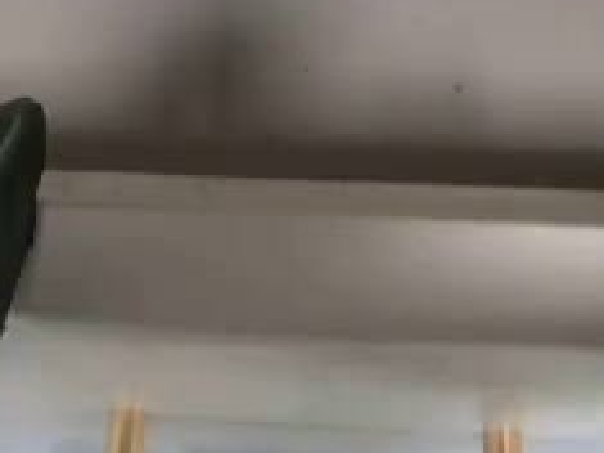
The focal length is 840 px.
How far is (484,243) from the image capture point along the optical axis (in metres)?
0.152

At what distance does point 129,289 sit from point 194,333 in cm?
1.4

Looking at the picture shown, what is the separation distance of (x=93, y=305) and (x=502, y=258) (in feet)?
0.245

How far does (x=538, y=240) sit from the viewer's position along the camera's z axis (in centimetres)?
15.1

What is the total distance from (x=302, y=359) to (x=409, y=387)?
32 millimetres

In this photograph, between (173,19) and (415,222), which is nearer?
(415,222)

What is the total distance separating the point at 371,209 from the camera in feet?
0.509

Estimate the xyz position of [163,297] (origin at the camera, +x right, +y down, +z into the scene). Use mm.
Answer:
(-25, 13, 156)

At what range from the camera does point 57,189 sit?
0.160 metres

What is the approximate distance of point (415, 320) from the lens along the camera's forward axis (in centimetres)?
15.2

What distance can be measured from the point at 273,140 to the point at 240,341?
0.686 feet

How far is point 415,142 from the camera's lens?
0.354 meters

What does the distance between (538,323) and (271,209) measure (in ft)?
0.170

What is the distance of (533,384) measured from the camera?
17.7 centimetres

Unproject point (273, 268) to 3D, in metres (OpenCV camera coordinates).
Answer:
(-0.005, 0.008, 0.155)

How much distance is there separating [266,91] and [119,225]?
0.710ft

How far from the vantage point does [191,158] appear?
0.355m

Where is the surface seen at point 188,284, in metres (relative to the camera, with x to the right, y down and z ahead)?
(-0.020, 0.010, 0.156)

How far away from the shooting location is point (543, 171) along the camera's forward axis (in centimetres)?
34.4

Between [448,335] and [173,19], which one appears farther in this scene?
[173,19]
